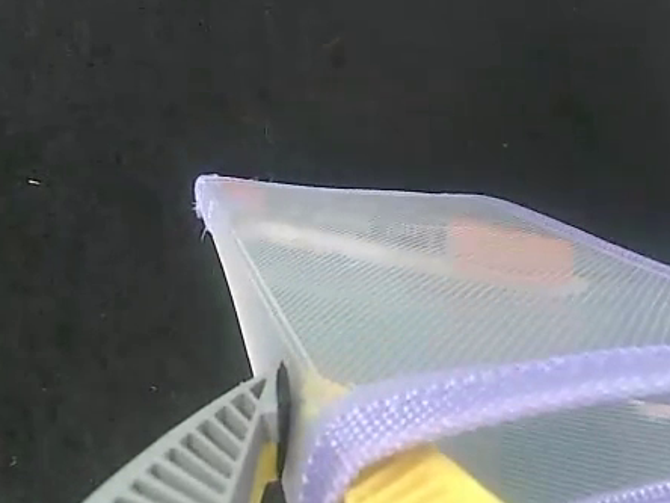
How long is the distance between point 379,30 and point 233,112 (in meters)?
0.07

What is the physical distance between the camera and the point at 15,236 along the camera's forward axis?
0.28m

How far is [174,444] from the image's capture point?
0.11 meters

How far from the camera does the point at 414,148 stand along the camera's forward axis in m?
0.31

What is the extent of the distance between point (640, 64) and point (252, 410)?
11.41 inches

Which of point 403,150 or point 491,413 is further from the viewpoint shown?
point 403,150

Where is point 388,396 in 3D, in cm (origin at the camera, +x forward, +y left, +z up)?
(10.4, -0.8, -2.2)

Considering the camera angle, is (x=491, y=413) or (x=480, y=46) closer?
(x=491, y=413)

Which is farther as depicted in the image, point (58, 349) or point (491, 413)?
point (58, 349)

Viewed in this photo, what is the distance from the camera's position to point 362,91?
307 millimetres

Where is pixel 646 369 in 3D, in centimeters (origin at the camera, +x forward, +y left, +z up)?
(11.5, -5.3, -2.0)

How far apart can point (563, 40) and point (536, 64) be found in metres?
0.02

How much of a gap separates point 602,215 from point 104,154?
22.6cm

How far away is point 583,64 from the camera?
0.33m

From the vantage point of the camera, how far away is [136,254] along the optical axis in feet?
0.94

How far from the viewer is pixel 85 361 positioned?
0.28 m

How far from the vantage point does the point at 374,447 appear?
10.1cm

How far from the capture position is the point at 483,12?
31.8 centimetres

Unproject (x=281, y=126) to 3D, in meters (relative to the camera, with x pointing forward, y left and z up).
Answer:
(0.300, 0.023, 0.054)

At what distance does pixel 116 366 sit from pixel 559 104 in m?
0.23

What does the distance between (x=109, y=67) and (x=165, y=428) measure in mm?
150
